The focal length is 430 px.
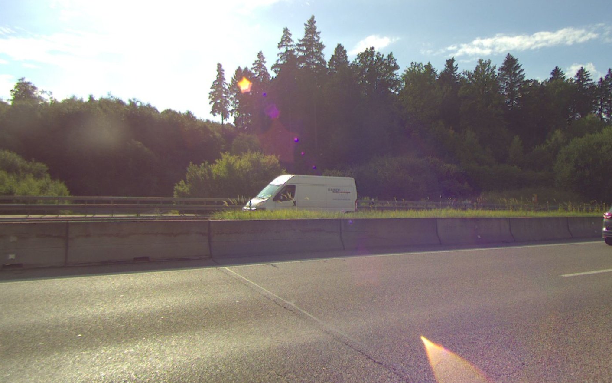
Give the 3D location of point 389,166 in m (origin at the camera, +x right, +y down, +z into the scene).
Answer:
(11.07, -3.19, 55.81)

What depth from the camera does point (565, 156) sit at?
59.1 metres

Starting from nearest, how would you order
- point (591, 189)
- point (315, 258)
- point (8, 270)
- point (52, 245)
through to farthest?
1. point (8, 270)
2. point (52, 245)
3. point (315, 258)
4. point (591, 189)

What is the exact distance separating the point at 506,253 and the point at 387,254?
336 centimetres

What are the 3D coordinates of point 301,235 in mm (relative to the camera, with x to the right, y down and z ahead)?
(-104, 1079, 10947)

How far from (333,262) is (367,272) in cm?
124

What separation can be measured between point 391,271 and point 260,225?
3.62 m

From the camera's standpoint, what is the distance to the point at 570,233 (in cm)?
1622

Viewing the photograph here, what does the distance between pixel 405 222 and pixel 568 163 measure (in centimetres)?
5619

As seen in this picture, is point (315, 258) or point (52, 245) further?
point (315, 258)

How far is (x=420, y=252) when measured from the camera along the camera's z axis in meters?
11.0

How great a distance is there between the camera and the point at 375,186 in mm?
21453

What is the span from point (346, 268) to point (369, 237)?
11.2ft

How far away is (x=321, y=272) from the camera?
8070 millimetres

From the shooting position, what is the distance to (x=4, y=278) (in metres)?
7.43

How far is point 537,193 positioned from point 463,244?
4699cm

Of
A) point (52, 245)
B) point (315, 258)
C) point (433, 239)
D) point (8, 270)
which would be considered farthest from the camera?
point (433, 239)

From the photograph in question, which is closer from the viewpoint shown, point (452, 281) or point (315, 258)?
point (452, 281)

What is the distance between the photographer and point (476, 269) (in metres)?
8.76

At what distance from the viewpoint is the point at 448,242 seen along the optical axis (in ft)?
43.0

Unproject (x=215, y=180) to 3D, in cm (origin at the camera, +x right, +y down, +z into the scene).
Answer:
(-680, -77, 3269)

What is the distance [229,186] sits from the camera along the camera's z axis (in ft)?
107

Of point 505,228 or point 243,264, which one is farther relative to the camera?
point 505,228
